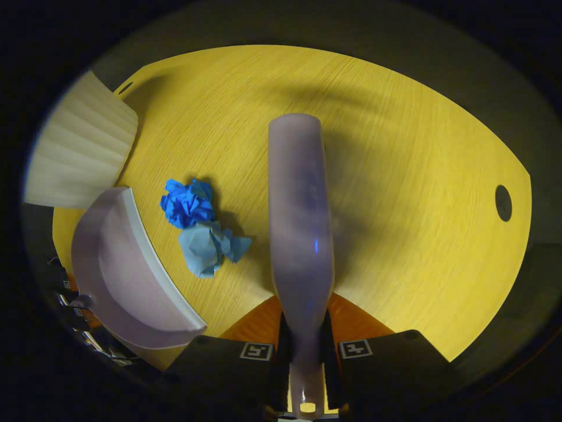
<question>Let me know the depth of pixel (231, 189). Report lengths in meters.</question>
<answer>approximately 0.152 meters</answer>
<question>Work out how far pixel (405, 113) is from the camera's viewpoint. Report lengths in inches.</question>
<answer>approximately 5.3 inches</answer>
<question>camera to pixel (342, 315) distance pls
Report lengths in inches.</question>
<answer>approximately 3.5 inches</answer>
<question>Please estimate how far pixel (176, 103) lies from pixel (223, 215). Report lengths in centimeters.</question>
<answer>approximately 18.6 centimeters</answer>
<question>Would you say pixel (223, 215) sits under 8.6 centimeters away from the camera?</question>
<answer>nope</answer>
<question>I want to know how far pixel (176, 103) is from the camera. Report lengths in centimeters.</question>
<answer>approximately 17.4 centimeters</answer>
